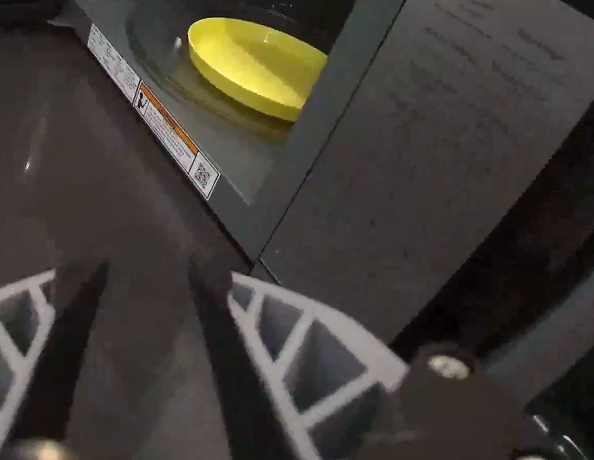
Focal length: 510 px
farther from camera: point (226, 326) than the microwave seen at (509, 58)?
No
What's nearer the camera in this picture, point (124, 416) or point (164, 74)?
Point (124, 416), I think.
Tell me how far into the scene point (486, 202) sits, measured from the camera.
Somewhere near 0.22 meters.
How far off is point (119, 300) from whoever took this picture?
0.31 meters.
